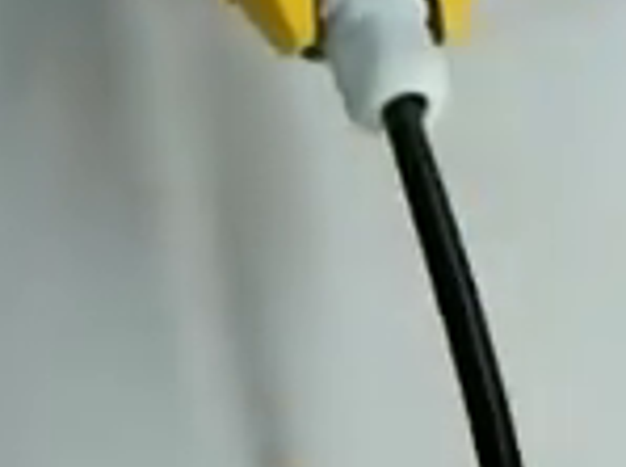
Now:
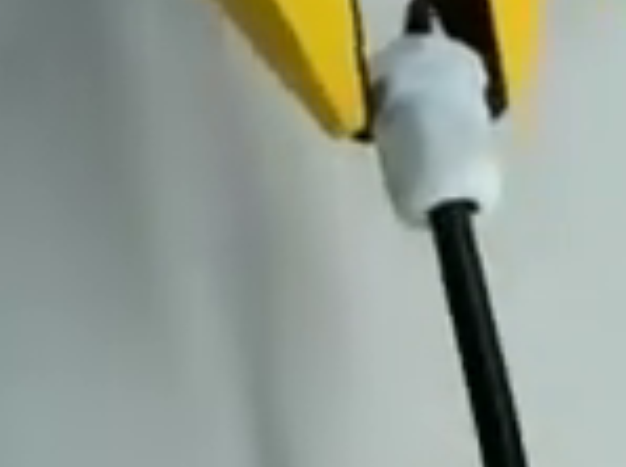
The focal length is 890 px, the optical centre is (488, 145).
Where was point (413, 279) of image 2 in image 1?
[404, 247]
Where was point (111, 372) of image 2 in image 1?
[109, 329]
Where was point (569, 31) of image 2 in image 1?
[561, 20]
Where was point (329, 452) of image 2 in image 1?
[317, 406]
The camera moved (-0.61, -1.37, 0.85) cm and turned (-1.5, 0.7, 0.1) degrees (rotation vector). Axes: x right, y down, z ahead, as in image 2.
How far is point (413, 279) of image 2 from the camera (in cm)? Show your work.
Same point in image 1: (404, 247)
Lens distortion: small
Without the rotation = (404, 247) rotated by (1.5, -0.7, -0.1) degrees = (393, 224)
Parallax in y = 224 - 279 = -55 px
Pixels from centre = 224 - 145 = 79 px
Depth = (focal length * move down - pixels from centre * move ahead) / parallax = (890 * (-1.37) - 79 * 0.85) / (-55) = (-1219.3 - 67.15) / (-55) = -1286.45 / (-55) = 23.4 cm
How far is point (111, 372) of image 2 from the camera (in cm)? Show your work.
Same point in image 1: (109, 329)
Lens distortion: too large to triangulate
Depth by eye ~ 19.3 cm
